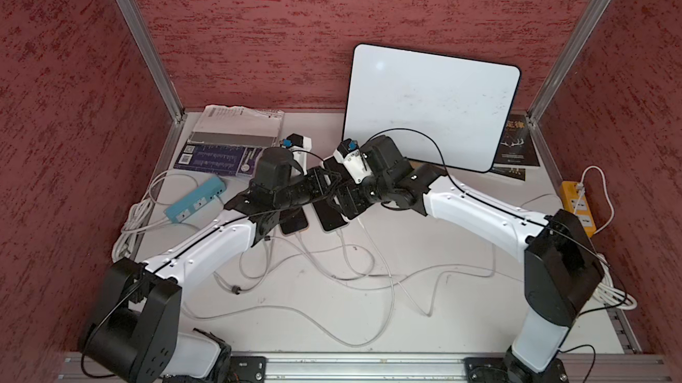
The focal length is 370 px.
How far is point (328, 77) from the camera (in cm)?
116.2
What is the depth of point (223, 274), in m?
0.890
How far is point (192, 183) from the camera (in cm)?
106.0
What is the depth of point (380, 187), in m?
0.723
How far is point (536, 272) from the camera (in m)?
0.472
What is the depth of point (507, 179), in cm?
107.2
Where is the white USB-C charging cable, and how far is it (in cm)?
(394, 296), 81.5 cm
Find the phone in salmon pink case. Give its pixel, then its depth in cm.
(290, 225), 96.4 cm
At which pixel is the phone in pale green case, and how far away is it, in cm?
(335, 219), 82.2 cm
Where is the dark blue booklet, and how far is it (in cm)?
(213, 159), 107.6 cm
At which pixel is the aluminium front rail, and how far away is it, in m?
(124, 380), 0.423 m
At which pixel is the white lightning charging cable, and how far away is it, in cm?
(429, 310), 84.6 cm
